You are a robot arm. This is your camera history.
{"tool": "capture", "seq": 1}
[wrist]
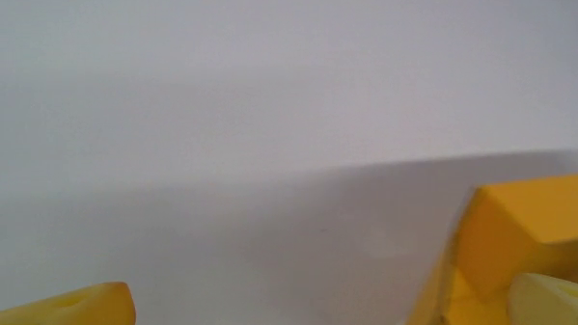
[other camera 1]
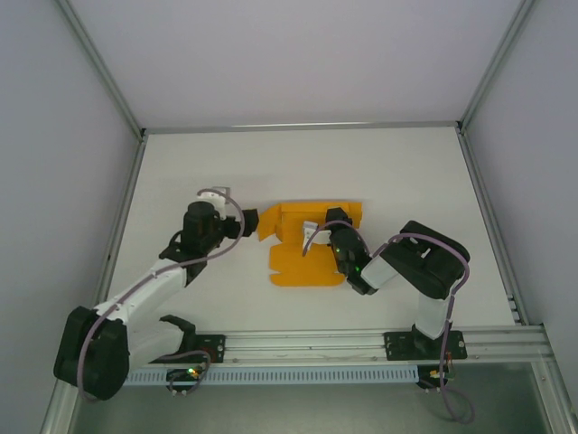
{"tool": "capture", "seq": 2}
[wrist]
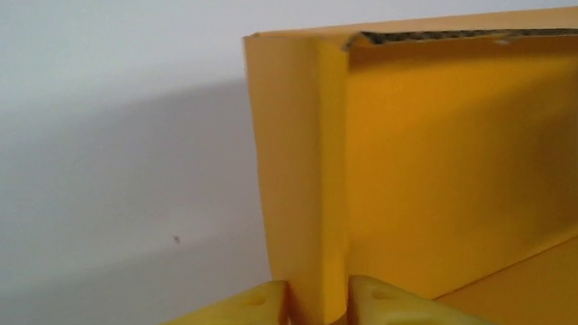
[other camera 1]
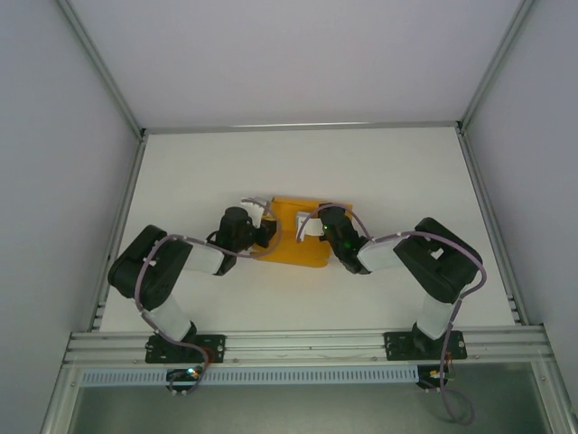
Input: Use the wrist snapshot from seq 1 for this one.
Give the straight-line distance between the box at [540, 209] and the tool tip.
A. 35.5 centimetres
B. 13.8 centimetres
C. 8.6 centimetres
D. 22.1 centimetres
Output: B.
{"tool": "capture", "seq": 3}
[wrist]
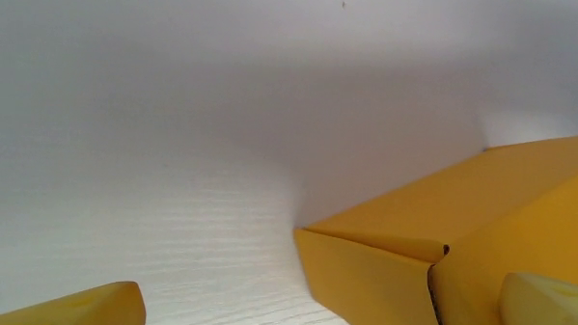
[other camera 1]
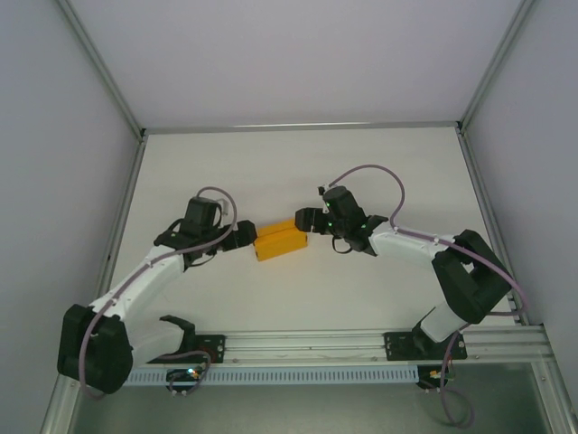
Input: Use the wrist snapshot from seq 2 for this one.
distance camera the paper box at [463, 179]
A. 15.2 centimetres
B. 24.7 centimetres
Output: A.
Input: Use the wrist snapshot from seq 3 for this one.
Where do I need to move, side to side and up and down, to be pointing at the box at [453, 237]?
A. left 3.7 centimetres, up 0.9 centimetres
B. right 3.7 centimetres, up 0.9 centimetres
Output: B.
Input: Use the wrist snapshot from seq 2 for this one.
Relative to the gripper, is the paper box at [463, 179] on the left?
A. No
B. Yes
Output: A.
